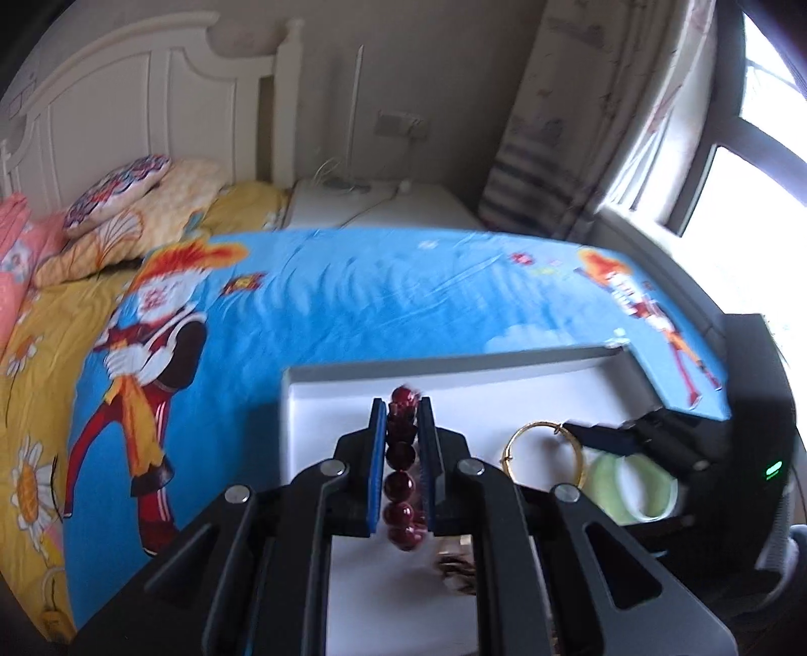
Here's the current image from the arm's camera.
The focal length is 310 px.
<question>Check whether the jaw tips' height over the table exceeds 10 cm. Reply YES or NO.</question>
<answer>NO</answer>
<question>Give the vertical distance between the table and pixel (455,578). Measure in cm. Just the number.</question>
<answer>2.3</answer>
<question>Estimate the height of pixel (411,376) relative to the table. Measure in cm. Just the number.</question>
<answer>1.7</answer>
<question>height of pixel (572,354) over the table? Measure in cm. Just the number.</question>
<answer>2.3</answer>
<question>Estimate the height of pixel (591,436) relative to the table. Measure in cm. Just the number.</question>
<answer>2.8</answer>
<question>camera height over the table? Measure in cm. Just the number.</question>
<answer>17.2</answer>
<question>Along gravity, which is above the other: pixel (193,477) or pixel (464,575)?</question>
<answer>pixel (464,575)</answer>
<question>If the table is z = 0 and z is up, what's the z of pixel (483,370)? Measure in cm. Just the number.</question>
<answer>1.7</answer>
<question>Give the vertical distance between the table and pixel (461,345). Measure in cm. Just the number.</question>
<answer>0.0</answer>
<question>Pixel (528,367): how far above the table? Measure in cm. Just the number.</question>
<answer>1.6</answer>
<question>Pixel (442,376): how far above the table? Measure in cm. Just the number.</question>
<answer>1.5</answer>
